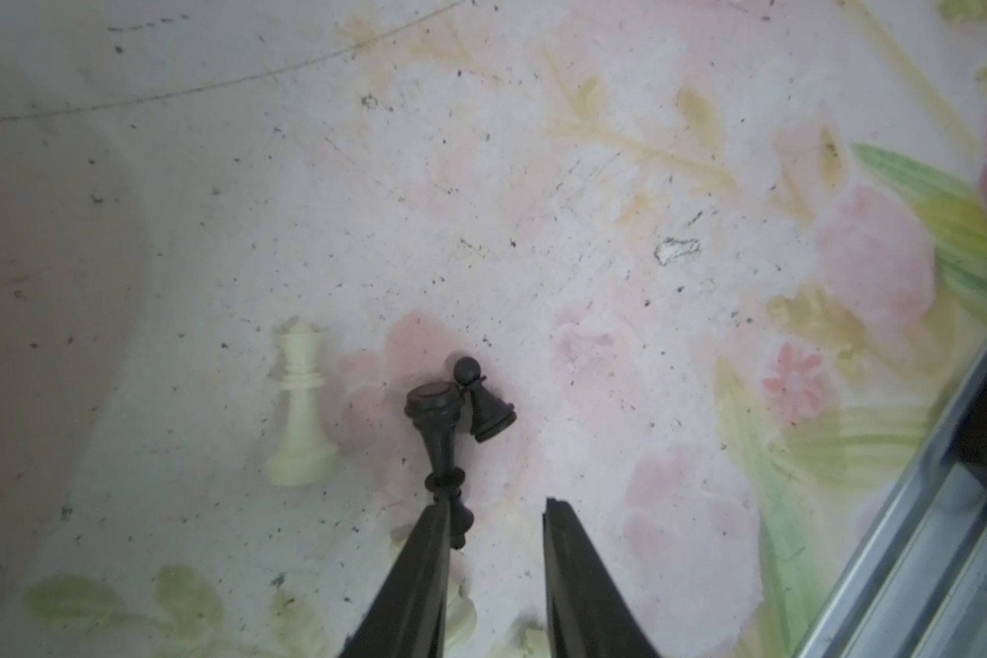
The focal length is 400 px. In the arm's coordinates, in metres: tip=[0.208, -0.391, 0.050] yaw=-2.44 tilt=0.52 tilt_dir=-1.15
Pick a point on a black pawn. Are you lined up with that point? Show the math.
Black pawn: at (488, 408)
Going straight down, the gripper lands at: (480, 466)
Error right in the picture ~ 0.001 m
Error up in the picture ~ 0.021 m
Picture right, in the arm's axes = (cos(yaw), sin(yaw)) = (cos(-2.44), sin(-2.44)) = (-0.764, -0.645)
Picture up, in the arm's axes = (-sin(yaw), cos(yaw)) = (0.645, -0.764)
Move = error right * picture right + error up * picture up = 0.001 * (-0.764, -0.645) + 0.021 * (0.645, -0.764) = (0.013, -0.017) m
Target = tip + move = (0.208, -0.391) + (0.013, -0.017) = (0.221, -0.408) m
Distance to move = sqrt(0.013**2 + (-0.017)**2) = 0.021 m
Lined up (within 0.02 m)? 0.021 >= 0.02, so no
